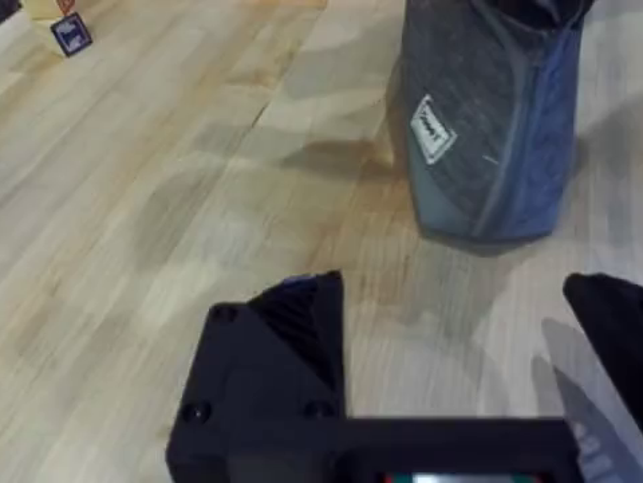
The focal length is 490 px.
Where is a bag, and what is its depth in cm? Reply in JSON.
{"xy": [489, 122], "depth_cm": 22.6}
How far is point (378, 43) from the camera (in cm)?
40.3
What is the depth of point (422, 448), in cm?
8.6
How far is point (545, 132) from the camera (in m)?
0.23
